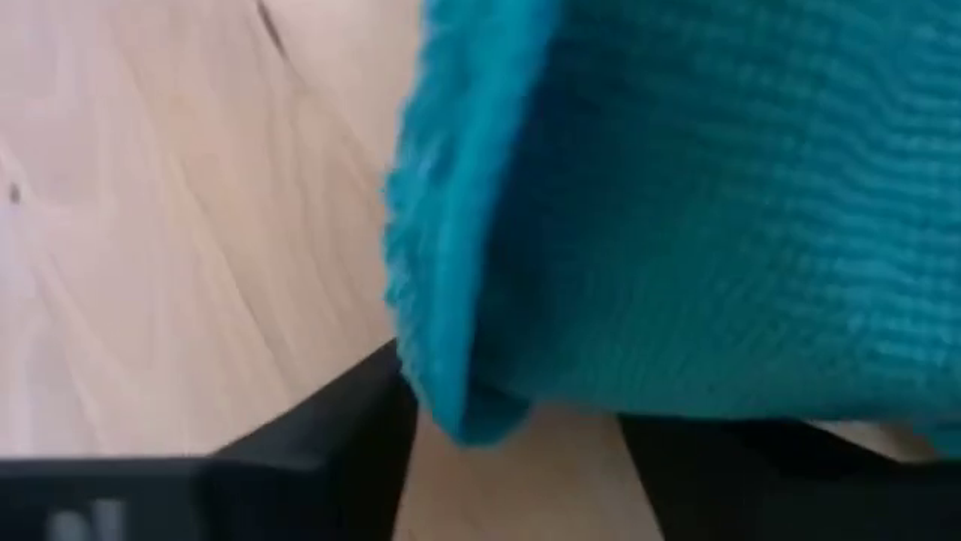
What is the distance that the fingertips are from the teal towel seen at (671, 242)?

I estimate 5.3cm.

